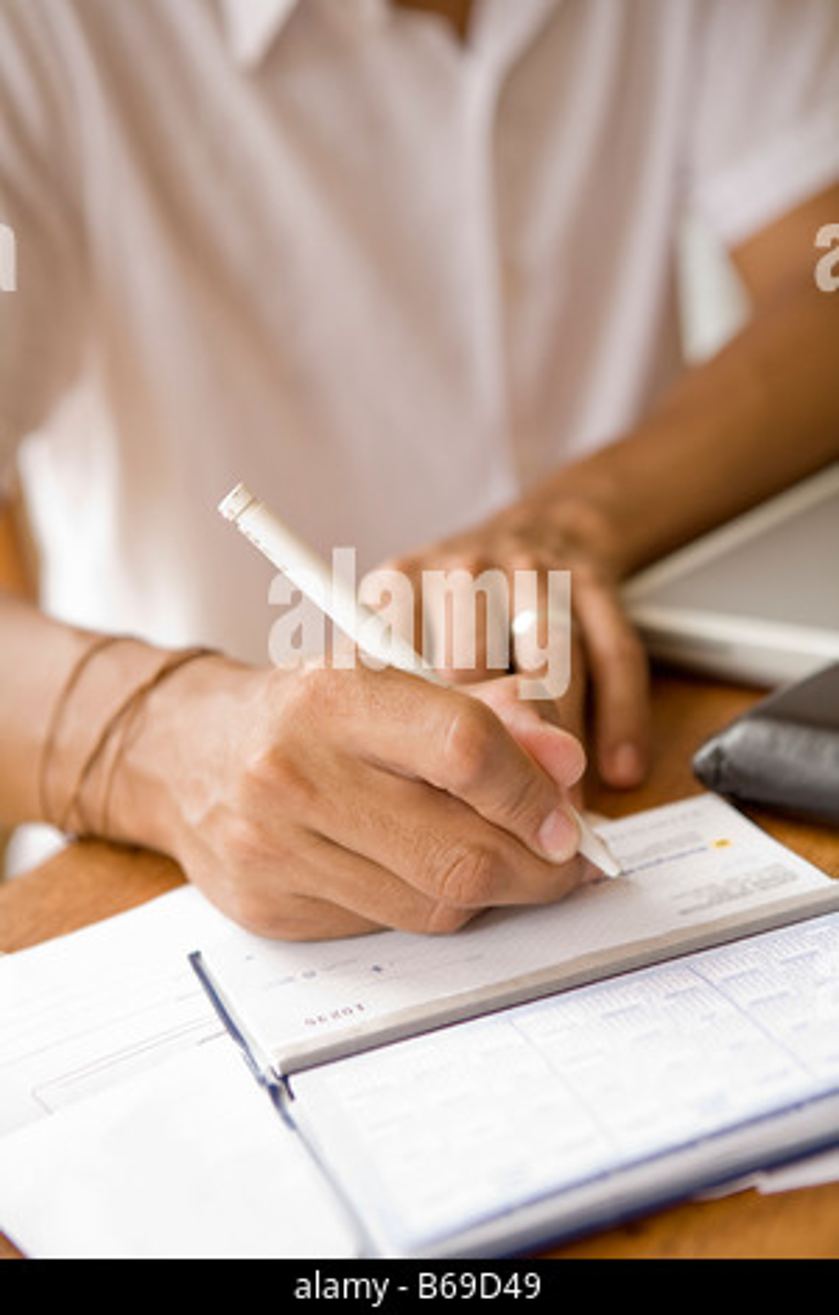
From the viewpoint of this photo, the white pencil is 19 inches away.
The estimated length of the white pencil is 5 inches.
